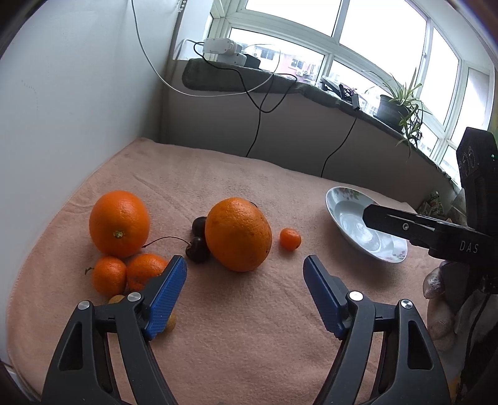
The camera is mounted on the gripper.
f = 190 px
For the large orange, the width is 6.9 cm.
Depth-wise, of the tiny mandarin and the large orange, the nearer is the large orange.
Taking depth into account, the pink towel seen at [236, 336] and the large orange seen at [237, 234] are 8.8 cm apart.
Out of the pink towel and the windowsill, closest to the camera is the pink towel.
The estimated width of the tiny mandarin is 2.8 cm.
